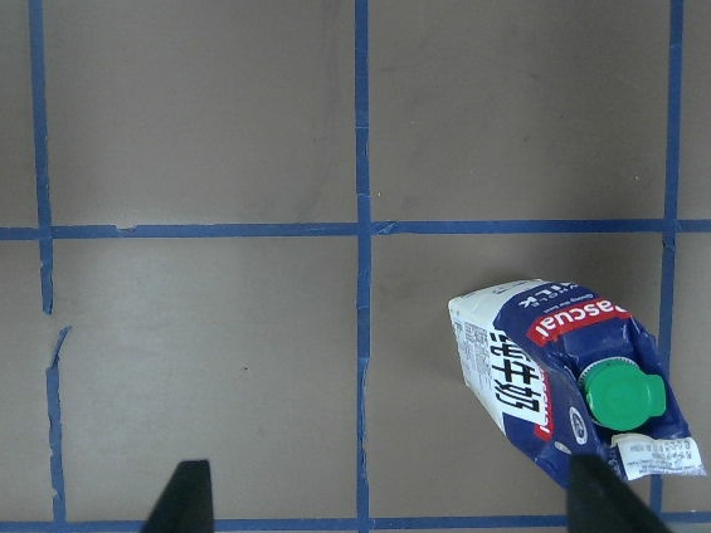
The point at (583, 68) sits 0.444 metres from the camera.
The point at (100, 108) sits 0.436 metres from the camera.
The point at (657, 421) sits 0.276 metres from the camera.
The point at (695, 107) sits 0.450 metres from the camera.
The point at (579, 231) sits 0.458 metres from the camera.
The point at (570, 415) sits 0.286 metres from the camera.
